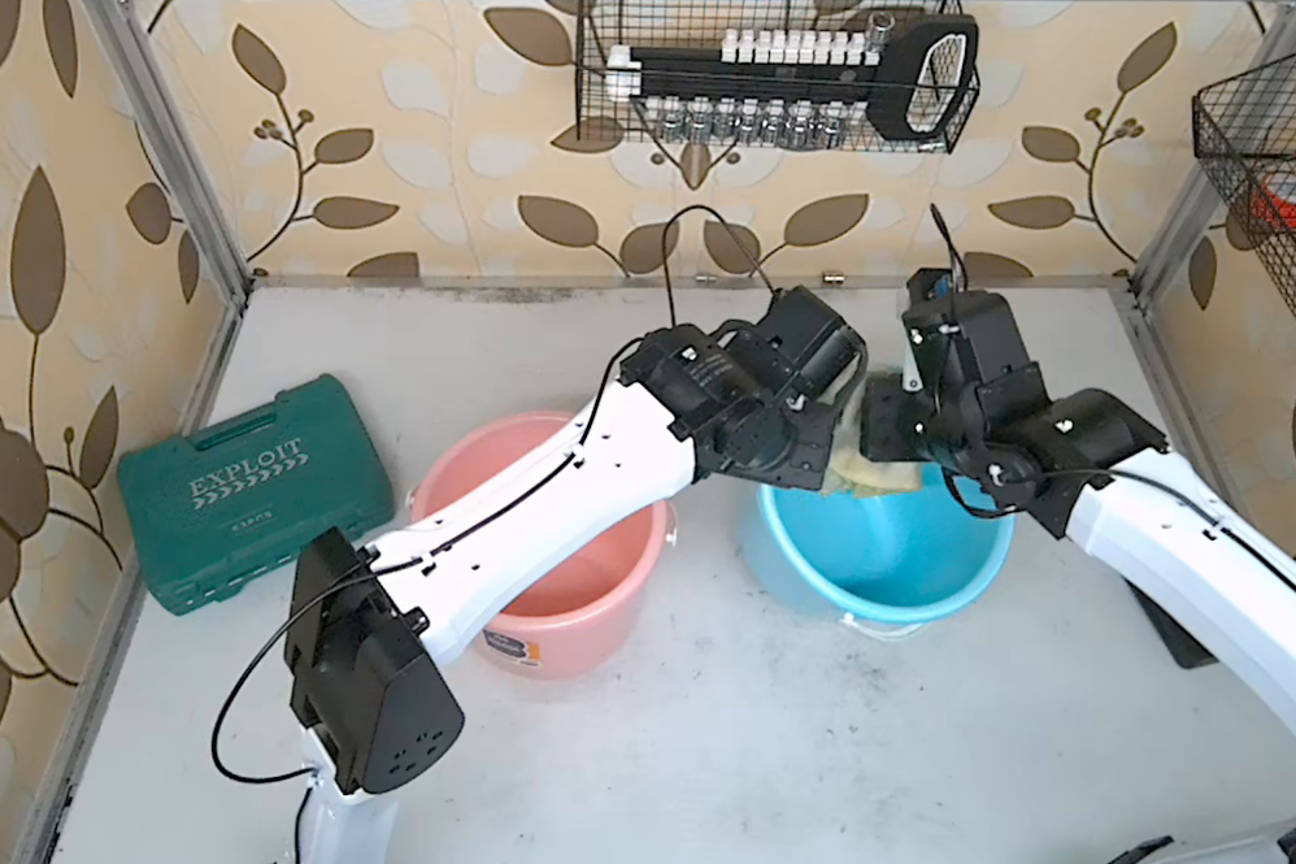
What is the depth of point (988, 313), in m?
0.597
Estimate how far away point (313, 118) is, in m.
1.084
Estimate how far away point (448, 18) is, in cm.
98.6
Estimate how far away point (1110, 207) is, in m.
1.172
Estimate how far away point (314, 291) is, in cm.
121.8
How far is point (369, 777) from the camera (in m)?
0.485
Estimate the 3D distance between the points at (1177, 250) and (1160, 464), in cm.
79.2
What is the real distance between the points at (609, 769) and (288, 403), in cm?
51.8
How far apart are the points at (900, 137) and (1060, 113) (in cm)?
28.9
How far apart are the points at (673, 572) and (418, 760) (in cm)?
49.7
